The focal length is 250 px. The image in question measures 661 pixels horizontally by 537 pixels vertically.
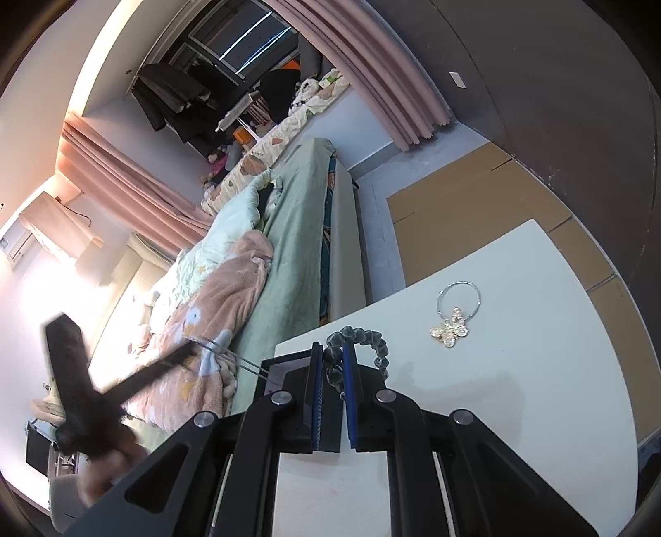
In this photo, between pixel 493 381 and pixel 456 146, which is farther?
pixel 456 146

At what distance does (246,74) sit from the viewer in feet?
5.850

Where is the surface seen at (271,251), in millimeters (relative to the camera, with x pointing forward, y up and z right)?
(705, 88, -169)

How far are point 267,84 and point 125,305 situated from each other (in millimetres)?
2063

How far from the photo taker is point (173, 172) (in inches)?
73.56

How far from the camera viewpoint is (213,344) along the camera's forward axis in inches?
19.66

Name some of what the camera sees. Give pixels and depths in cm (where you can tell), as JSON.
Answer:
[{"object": "thin hoop", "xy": [452, 326]}, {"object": "dark green bead bracelet", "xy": [372, 343]}, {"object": "box", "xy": [273, 368], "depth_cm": 33.9}, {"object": "white table", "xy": [517, 393], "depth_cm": 16.2}]

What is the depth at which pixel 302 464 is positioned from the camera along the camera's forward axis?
263 mm

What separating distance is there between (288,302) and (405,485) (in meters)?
0.518

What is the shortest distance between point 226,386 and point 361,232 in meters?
1.016

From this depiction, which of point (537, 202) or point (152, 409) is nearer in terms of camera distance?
point (152, 409)

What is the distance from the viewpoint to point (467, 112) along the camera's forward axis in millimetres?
1010

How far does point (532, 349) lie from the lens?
0.562 ft

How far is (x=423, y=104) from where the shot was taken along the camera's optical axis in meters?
1.181

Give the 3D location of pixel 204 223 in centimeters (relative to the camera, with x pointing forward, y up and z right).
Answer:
(191.8, 49.9, -106.7)

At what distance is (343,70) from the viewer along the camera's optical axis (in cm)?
103.8

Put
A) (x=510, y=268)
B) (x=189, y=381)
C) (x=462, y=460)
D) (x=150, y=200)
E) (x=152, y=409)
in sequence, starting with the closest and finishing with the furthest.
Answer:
(x=462, y=460) < (x=510, y=268) < (x=189, y=381) < (x=152, y=409) < (x=150, y=200)

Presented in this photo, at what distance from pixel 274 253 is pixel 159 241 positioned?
6.667 feet
